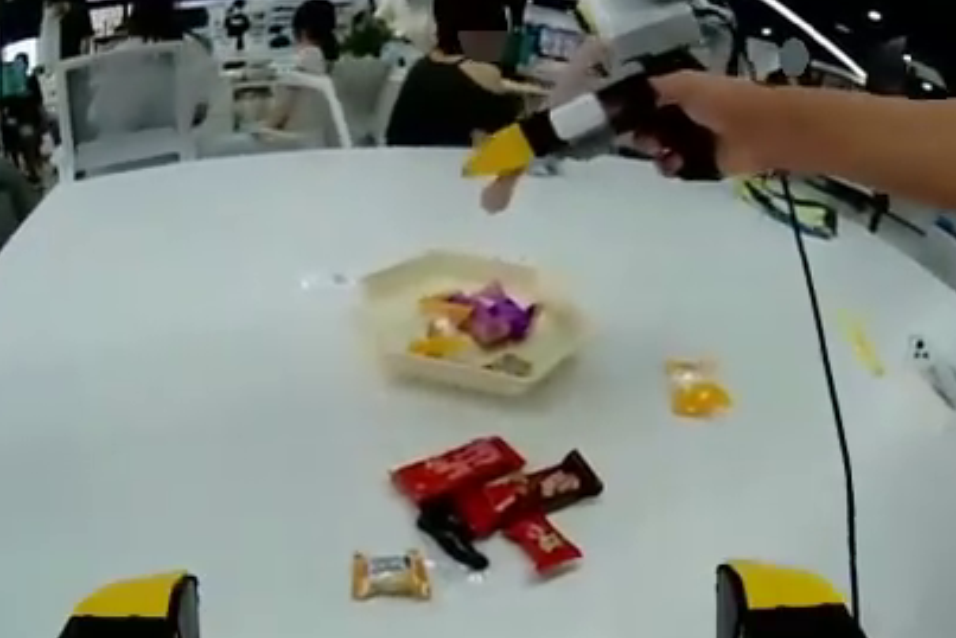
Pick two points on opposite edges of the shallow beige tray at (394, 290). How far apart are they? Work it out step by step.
True size ≈ 20.3 cm
Edge pixels: (365, 299), (580, 345)
Apparent size = √((580 - 365)² + (345 - 299)²) = 220 px
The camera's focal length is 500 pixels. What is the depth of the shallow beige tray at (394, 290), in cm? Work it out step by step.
Distance = focal length · true size / apparent size = 500 · 20.3 / 220 = 46.1 cm
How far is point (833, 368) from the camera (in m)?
0.490
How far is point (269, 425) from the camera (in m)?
0.339
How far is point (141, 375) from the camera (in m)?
0.361
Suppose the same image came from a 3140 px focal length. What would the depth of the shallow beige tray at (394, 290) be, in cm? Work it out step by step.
Distance = focal length · true size / apparent size = 3140 · 20.3 / 220 = 289.7 cm
